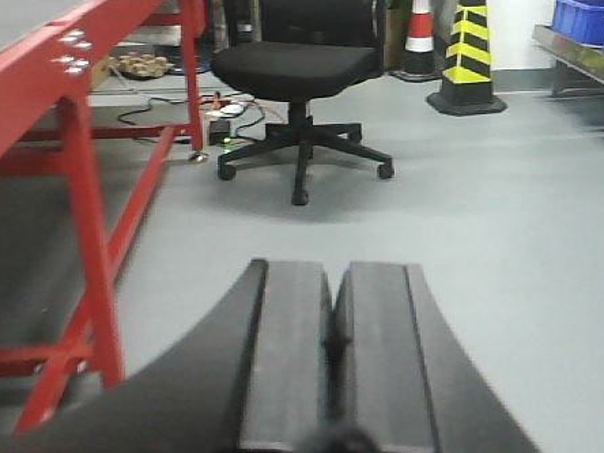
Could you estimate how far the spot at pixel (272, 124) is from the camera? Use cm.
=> Estimated at 257.9 centimetres.
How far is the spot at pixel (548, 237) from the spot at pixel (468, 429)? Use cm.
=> It's about 199.8 centimetres.
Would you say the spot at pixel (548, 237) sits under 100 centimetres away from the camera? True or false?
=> false
